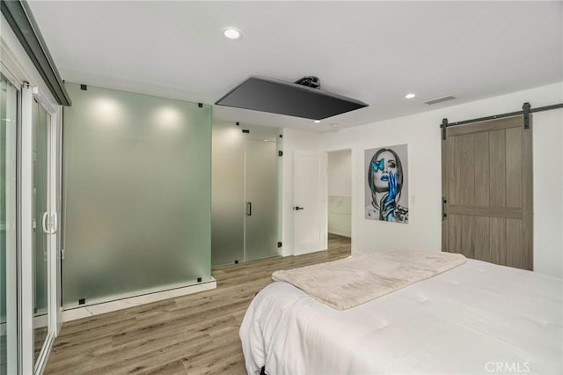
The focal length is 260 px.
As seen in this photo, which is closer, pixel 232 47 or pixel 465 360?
pixel 465 360

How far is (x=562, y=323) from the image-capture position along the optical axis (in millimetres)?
1369

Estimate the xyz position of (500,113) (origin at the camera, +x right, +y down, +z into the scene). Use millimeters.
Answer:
(2689, -900, 3172)

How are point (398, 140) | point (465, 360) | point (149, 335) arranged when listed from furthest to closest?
point (398, 140), point (149, 335), point (465, 360)

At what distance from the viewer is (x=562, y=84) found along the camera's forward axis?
275cm

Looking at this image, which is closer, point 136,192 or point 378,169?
point 136,192

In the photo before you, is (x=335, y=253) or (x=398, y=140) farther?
(x=335, y=253)

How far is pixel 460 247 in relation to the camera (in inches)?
139

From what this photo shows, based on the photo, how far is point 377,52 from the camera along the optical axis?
7.19ft

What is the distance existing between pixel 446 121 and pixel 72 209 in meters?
4.82

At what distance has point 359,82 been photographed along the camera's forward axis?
2.81 meters

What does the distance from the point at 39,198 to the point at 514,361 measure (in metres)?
3.12

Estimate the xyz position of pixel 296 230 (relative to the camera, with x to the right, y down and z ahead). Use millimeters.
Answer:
(313, 867, 5262)

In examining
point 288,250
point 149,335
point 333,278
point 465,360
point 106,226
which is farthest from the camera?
point 288,250

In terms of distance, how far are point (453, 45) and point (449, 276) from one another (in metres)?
1.85

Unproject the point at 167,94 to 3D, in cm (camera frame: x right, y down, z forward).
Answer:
(-141, -115, 320)

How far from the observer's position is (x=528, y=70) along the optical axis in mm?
2494

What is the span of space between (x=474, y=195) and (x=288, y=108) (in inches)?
106

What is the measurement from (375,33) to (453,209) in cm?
279

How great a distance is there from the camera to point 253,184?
4828 mm

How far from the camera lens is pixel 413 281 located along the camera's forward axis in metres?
1.91

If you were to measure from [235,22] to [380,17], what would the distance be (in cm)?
98

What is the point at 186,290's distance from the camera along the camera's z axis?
3.38m
